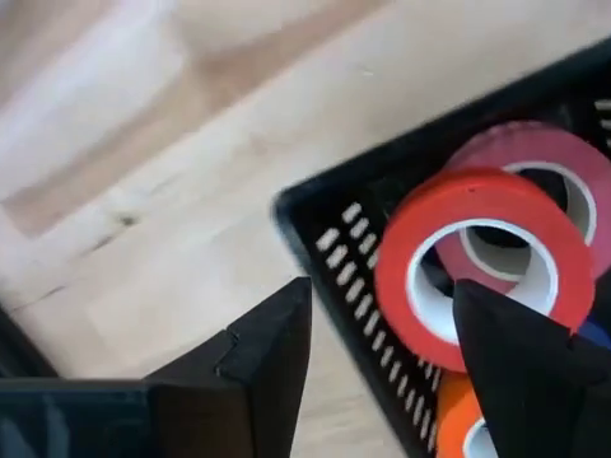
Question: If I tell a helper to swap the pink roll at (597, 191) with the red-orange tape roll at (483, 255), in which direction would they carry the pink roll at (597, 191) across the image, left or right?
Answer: left

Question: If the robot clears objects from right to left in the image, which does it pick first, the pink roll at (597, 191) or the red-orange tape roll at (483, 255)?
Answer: the pink roll

